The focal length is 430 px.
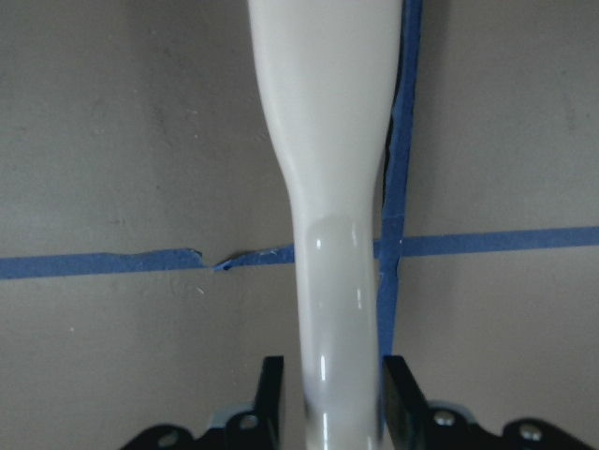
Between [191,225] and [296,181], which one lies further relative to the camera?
[191,225]

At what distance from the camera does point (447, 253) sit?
0.648ft

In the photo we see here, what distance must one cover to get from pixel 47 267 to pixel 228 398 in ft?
0.35

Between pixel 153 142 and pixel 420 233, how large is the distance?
11.8cm

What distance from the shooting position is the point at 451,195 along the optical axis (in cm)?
18.6

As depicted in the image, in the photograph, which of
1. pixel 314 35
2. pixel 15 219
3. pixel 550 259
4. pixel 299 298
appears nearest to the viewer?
pixel 314 35

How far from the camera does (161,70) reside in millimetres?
156

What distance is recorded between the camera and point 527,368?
0.23m

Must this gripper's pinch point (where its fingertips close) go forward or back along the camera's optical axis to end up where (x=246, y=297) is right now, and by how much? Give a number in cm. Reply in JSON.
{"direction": "forward", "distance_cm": 3.8}

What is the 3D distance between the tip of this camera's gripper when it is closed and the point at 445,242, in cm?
8.1

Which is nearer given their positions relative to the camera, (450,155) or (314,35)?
(314,35)

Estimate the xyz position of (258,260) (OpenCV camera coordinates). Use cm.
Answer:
(-2.0, 1.7, 19.1)

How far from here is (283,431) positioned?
0.13 metres

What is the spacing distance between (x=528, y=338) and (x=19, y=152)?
24.7 cm

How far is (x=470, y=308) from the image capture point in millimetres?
212

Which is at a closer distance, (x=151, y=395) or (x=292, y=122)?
(x=292, y=122)

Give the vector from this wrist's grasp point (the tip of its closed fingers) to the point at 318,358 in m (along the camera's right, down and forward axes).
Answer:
(-0.007, -0.019, -0.029)

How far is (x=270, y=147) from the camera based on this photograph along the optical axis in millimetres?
171

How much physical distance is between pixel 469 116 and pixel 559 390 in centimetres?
17.0

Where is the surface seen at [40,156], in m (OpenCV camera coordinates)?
(-0.100, -0.025, 0.164)

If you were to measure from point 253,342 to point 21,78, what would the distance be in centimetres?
14.4

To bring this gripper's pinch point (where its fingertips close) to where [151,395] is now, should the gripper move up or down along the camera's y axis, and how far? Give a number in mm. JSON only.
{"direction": "down", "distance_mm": 26}

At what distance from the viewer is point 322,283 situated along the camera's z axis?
12.7cm

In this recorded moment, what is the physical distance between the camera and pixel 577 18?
0.16m

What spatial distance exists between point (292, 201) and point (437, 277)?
103 millimetres

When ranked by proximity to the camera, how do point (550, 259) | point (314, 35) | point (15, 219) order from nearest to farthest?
point (314, 35)
point (15, 219)
point (550, 259)

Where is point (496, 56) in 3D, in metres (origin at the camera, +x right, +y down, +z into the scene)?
(0.073, -0.063, 0.164)
